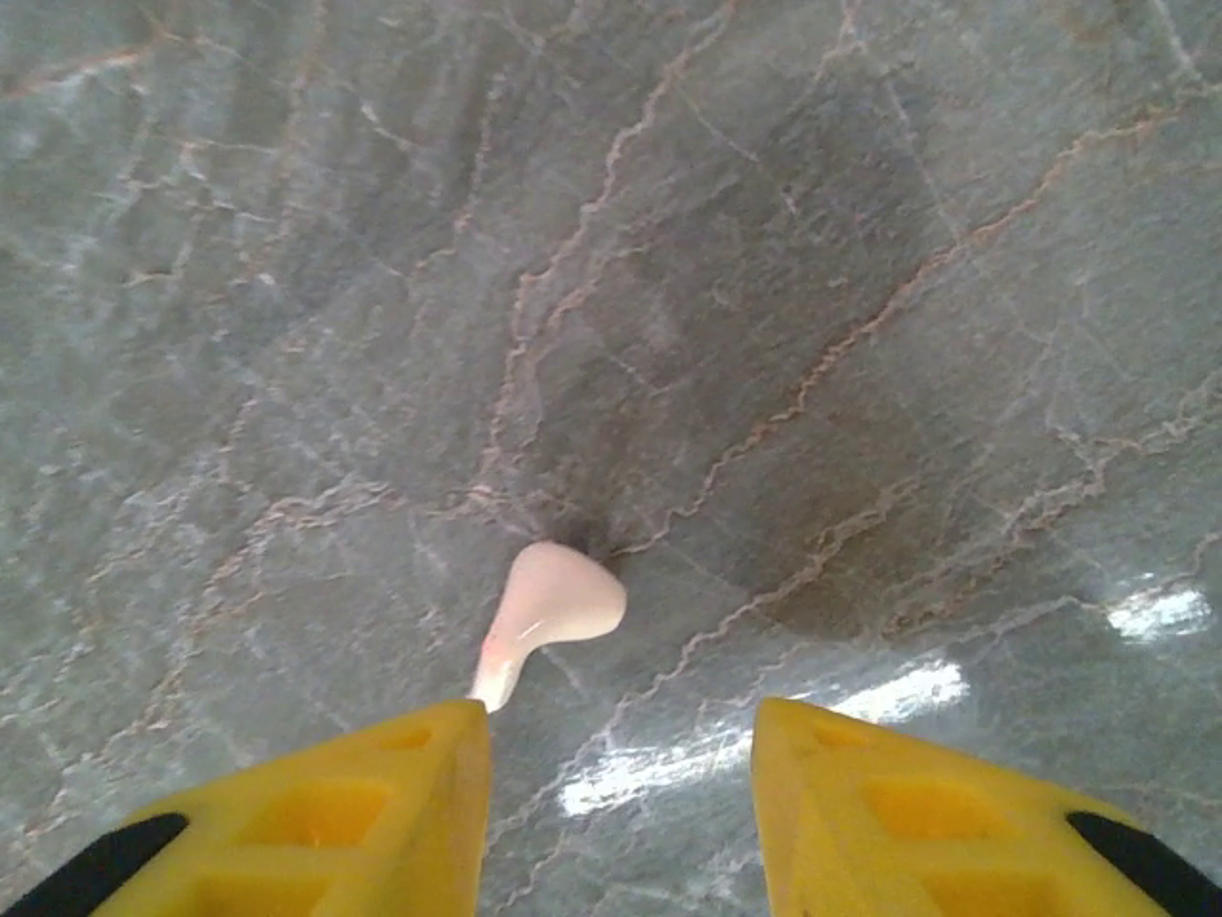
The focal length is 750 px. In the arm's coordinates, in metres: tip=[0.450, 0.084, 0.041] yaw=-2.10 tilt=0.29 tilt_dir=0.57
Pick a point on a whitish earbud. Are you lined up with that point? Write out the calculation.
Whitish earbud: at (550, 604)
Where the gripper would land: (653, 652)
Gap right in the image ≈ -0.012 m
Gap up in the image ≈ 0.013 m
Image right, in the arm's axes = (cos(yaw), sin(yaw)) = (cos(-2.10), sin(-2.10)) = (-0.505, -0.863)
Image up, in the arm's axes = (-sin(yaw), cos(yaw)) = (0.863, -0.505)
Move = gap right × image right + gap up × image up = -0.012 × (-0.505, -0.863) + 0.013 × (0.863, -0.505) = (0.017, 0.004) m
New position = tip + move = (0.450, 0.084) + (0.017, 0.004) = (0.467, 0.088) m
Distance to move = √(0.017² + 0.004²) = 0.017 m
Lined up (within 0.02 m)? 0.017 < 0.02, so yes
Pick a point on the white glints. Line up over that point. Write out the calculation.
White glints: at (1159, 610)
Where the gripper would land: (653, 652)
Gap right in the image ≈ 0.064 m
Gap up in the image ≈ 0.015 m
Image right, in the arm's axes = (cos(yaw), sin(yaw)) = (cos(-2.10), sin(-2.10)) = (-0.505, -0.863)
Image up, in the arm's axes = (-sin(yaw), cos(yaw)) = (0.863, -0.505)
Move = gap right × image right + gap up × image up = 0.064 × (-0.505, -0.863) + 0.015 × (0.863, -0.505) = (-0.019, -0.063) m
New position = tip + move = (0.450, 0.084) + (-0.019, -0.063) = (0.431, 0.021) m
Distance to move = √((-0.019)² + (-0.063)²) = 0.066 m
Lined up already (within 0.02 m)? 0.066 ≥ 0.02, so no
